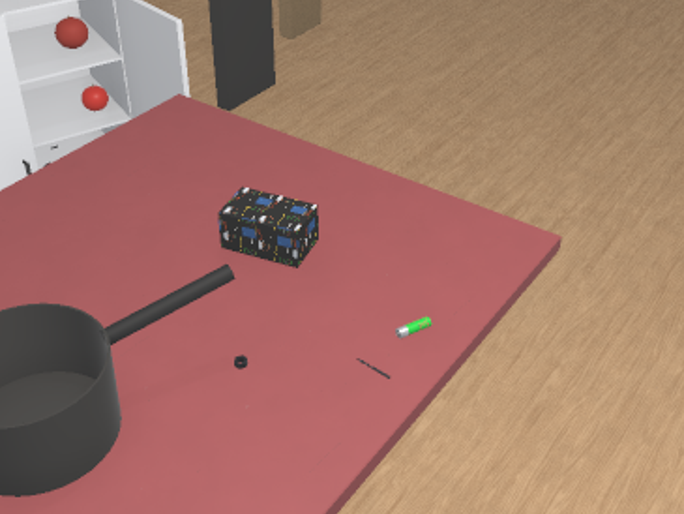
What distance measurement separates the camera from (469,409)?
2.15m

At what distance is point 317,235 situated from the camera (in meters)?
1.38

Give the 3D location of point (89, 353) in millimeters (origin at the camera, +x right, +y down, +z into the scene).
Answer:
(-318, 121, 1124)

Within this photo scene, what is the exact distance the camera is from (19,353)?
112.9 cm

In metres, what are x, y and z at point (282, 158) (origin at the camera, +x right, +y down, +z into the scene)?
(-0.107, -0.176, 1.583)

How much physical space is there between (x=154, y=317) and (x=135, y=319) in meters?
0.02

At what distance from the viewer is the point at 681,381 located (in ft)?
7.30

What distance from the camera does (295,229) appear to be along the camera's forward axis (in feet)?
4.26

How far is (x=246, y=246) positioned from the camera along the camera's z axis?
135.2 centimetres

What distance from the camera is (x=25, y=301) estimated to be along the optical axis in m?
1.27

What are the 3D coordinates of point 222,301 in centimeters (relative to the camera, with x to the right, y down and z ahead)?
(-17.1, 6.2, 127.7)

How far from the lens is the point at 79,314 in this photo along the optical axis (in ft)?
3.57

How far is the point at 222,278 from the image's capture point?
1.10m

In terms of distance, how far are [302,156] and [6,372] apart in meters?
0.66
